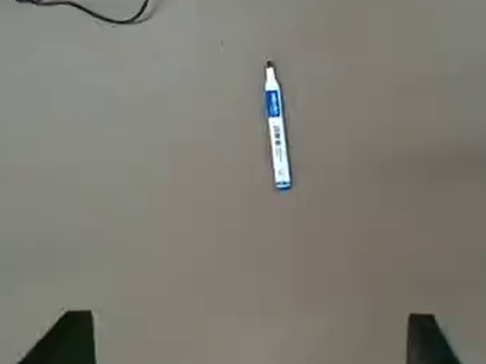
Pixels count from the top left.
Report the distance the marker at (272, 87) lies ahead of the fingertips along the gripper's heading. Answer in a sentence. Moving straight along its axis, the tool tip reaches the level of the marker at (272, 87) after 416 millimeters.
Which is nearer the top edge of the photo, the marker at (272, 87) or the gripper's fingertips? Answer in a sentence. The marker at (272, 87) is nearer the top of the photo than the gripper's fingertips.
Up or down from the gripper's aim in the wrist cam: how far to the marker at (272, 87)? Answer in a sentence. The up/down move of the end effector in its own frame that lines it up with the marker at (272, 87) is 61 millimeters up.
